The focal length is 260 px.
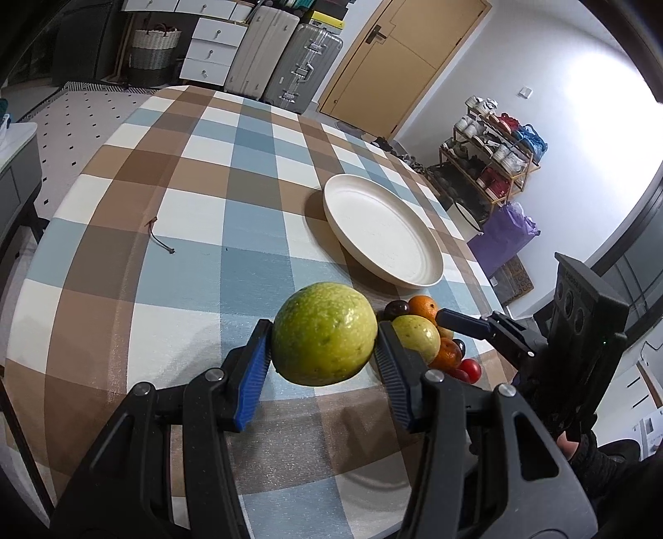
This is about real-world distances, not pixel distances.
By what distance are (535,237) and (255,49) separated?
215.8 cm

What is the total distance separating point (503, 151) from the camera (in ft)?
3.88

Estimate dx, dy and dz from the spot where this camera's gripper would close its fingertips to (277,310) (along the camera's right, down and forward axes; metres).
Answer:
(-0.037, 0.005, 0.065)

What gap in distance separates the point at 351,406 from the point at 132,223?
23.3cm

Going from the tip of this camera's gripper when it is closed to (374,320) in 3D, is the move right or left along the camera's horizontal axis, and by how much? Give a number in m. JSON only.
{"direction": "right", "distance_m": 0.022}

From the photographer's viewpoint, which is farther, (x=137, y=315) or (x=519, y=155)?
(x=519, y=155)

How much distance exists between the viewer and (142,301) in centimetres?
14.3

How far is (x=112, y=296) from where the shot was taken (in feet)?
0.43

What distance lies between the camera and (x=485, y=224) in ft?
4.36

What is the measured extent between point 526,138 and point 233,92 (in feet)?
6.32

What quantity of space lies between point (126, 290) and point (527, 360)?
31.5 cm

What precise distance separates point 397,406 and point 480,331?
0.564ft

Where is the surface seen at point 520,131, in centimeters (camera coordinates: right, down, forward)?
(122.8, -79.8, 108.5)

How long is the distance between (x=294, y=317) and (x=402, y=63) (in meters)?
2.59

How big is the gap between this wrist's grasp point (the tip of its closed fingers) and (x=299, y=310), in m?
0.03

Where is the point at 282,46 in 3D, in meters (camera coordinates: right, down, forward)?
(-0.272, -1.380, 1.210)

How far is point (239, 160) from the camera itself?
0.30 m

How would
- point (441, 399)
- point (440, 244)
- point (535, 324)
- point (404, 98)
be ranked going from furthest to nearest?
point (404, 98) → point (535, 324) → point (440, 244) → point (441, 399)

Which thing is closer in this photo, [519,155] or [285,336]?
[285,336]

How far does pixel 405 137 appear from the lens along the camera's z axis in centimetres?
238.3

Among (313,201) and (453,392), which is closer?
(453,392)

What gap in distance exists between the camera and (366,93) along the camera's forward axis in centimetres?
202.0

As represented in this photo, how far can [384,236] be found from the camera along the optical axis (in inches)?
13.45

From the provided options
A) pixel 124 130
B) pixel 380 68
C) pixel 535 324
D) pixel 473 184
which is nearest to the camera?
pixel 124 130

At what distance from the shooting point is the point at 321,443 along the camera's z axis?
14.1cm

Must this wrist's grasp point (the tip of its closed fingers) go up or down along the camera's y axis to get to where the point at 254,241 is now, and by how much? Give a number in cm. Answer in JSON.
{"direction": "up", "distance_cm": 5.1}

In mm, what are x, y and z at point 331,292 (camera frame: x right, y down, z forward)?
(3, 14, 107)
